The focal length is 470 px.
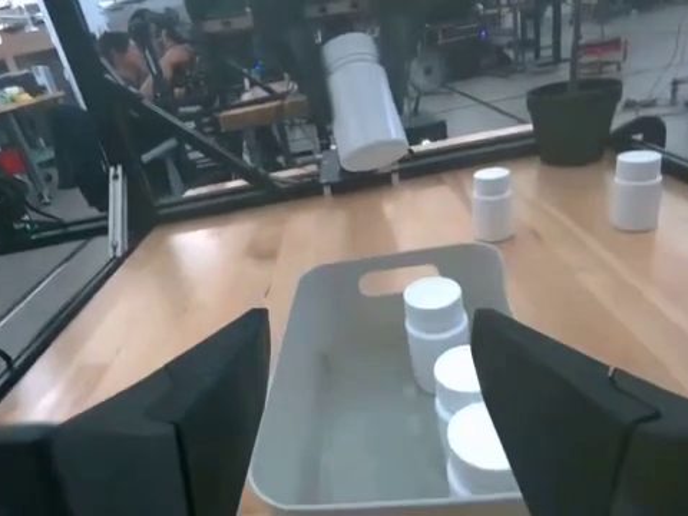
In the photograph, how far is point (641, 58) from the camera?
14.605 ft

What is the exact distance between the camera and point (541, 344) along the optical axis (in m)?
0.09

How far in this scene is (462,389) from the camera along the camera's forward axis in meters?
0.23

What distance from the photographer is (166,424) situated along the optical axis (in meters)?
0.06

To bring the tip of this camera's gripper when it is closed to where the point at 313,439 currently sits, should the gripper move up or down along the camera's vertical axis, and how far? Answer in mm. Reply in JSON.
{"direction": "down", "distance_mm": 95}

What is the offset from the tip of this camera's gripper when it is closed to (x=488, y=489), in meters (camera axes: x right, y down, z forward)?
(0.056, 0.084, 0.097)

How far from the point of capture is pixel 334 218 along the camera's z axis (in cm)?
64.2

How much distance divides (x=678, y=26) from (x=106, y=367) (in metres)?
5.47

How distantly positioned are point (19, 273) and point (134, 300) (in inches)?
118.41

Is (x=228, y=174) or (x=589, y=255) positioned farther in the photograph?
(x=228, y=174)

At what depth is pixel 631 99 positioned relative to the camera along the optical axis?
361.6cm

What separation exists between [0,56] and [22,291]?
2553mm

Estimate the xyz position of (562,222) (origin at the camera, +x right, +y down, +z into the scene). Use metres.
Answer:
(0.239, -0.038, 0.512)

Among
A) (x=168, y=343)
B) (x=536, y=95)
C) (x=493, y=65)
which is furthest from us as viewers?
(x=493, y=65)

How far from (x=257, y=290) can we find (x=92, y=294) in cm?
23.3

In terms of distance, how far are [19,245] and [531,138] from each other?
2.837 feet

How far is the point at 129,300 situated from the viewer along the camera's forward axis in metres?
0.53

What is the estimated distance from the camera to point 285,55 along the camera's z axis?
0.28 m

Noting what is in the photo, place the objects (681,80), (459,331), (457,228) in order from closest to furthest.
(459,331)
(457,228)
(681,80)

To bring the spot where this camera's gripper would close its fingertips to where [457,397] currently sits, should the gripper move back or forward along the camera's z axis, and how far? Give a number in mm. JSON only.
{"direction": "forward", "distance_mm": 122}

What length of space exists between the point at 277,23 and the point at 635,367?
315mm

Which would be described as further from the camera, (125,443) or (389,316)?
(389,316)

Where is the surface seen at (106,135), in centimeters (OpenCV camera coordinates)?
(-36.6, -18.9, 70.7)

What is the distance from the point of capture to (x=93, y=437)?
0.04m

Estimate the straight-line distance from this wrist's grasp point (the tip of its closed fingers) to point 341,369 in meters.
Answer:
0.26

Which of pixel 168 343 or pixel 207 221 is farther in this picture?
pixel 207 221

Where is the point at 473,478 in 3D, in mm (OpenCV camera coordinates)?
(58, 98, 207)
